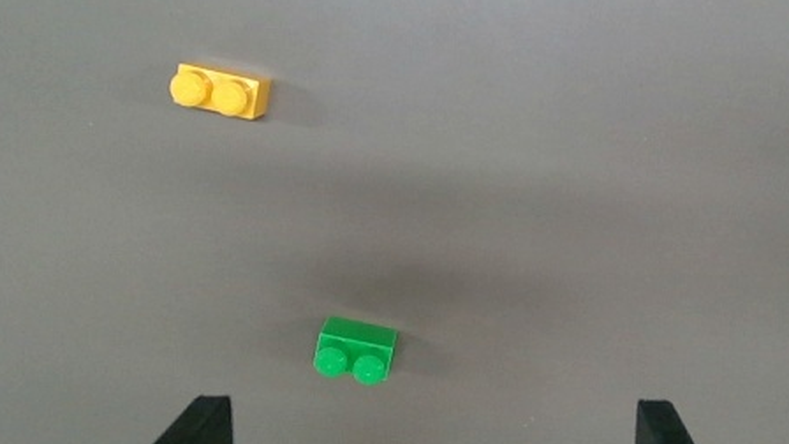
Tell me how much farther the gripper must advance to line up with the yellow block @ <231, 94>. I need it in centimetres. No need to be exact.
The along-axis distance from the fingertips to the yellow block @ <231, 94> works out to 36 centimetres.
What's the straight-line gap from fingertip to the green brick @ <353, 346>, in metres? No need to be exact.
The distance separating the green brick @ <353, 346> from the fingertips is 0.43 metres.
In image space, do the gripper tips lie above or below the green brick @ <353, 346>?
The gripper tips appear below the green brick @ <353, 346> in the picture.
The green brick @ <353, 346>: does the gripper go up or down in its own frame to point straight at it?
For pointing at the green brick @ <353, 346>, the required vertical shift in the end effector's frame is down.
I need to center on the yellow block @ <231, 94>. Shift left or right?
Horizontally, the yellow block @ <231, 94> is offset from the gripper to the left.
